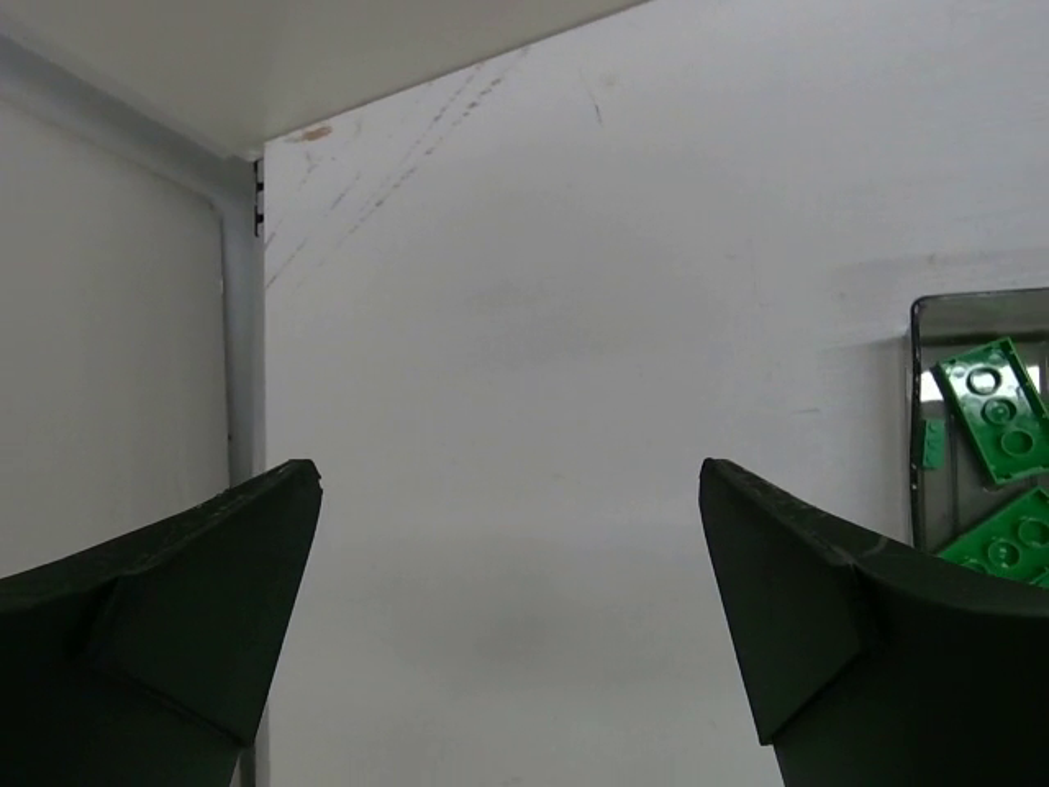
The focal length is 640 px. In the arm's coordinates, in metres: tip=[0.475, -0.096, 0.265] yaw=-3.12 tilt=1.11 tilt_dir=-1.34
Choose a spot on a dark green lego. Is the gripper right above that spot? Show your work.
Dark green lego: at (985, 381)
Where the gripper would land: (688, 499)
Error right in the image: about 0.147 m
Error up in the image: about 0.052 m
Image right, in the arm's axes = (cos(yaw), sin(yaw)) = (cos(-3.12), sin(-3.12)) = (-1.000, -0.022)
Image up, in the arm's axes = (-sin(yaw), cos(yaw)) = (0.022, -1.000)
Move = error right * image right + error up * image up = 0.147 * (-1.000, -0.022) + 0.052 * (0.022, -1.000) = (-0.146, -0.055) m
New position = tip + move = (0.475, -0.096) + (-0.146, -0.055) = (0.329, -0.151) m
Length of the move = sqrt((-0.146)^2 + (-0.055)^2) = 0.156 m
Lined up (within 0.02 m)? 0.156 >= 0.02, so no
